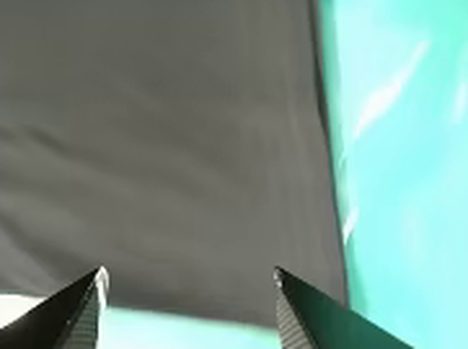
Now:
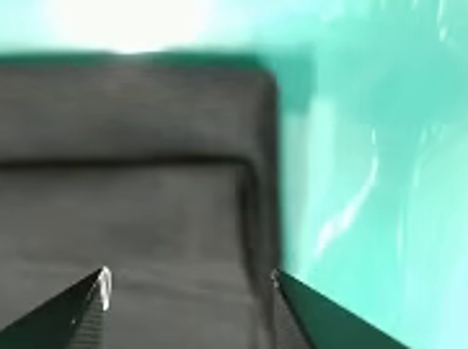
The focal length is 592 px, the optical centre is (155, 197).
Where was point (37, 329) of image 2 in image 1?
on the gripper
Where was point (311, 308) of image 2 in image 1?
on the gripper
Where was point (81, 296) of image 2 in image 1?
on the gripper
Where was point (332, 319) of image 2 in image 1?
on the gripper
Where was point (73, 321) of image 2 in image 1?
on the gripper
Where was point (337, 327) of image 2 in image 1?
on the gripper
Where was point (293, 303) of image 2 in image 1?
on the gripper
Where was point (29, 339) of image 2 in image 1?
on the gripper
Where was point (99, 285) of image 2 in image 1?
on the gripper
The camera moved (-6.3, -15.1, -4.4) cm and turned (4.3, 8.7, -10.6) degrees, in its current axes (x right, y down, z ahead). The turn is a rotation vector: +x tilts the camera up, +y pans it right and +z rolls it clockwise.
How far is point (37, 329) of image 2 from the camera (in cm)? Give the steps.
In image 1: it moves with the camera, so can't triangulate
Depth ~ 12.4 cm
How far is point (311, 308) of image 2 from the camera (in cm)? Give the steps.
In image 1: it moves with the camera, so can't triangulate
Depth ~ 14.4 cm
